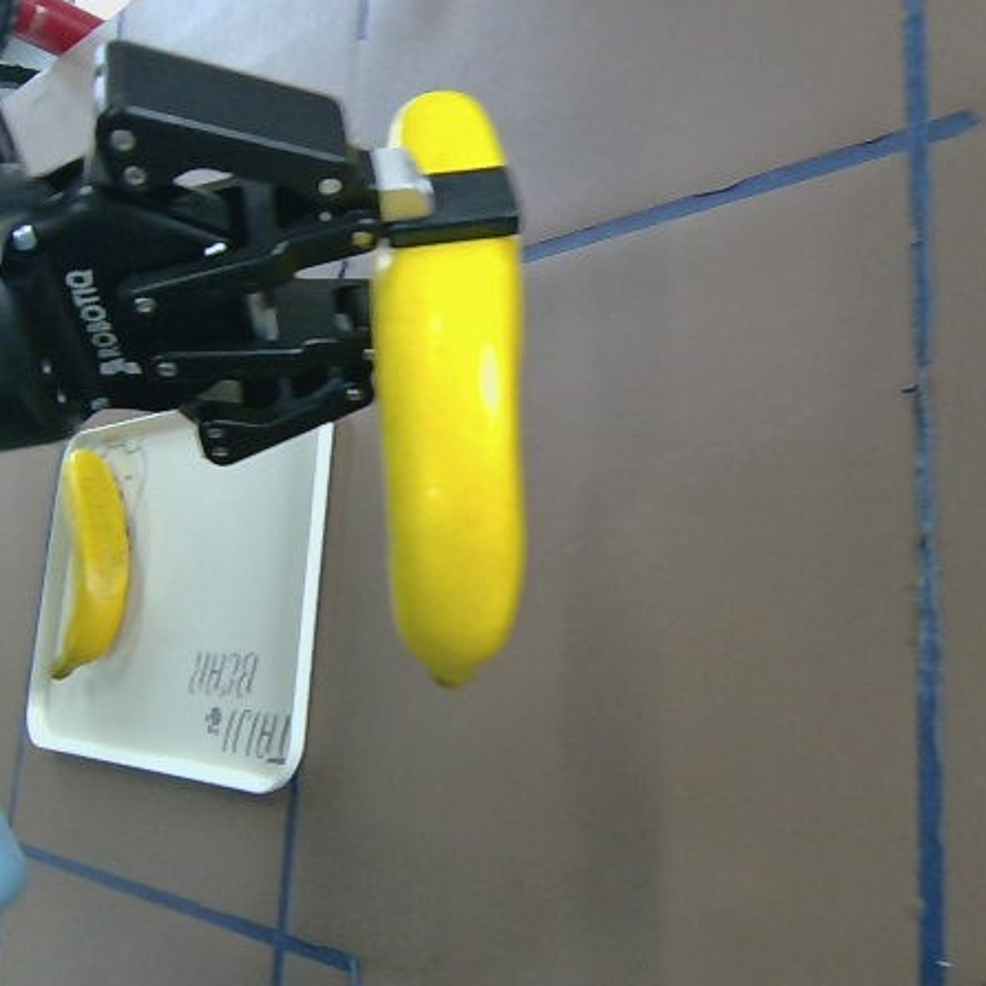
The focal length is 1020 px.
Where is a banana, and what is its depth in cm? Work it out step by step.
Pixel: (93, 500)
Edges: (88, 661), (99, 456)
Apparent size = √((99 − 88)² + (661 − 456)²) = 205 px
True size ≈ 16.8 cm
Distance from the camera = focal length × true size / apparent size = 1020 × 16.8 / 205 = 83.6 cm
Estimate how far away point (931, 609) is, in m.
0.40
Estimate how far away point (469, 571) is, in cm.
25.4
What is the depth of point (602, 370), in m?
0.53
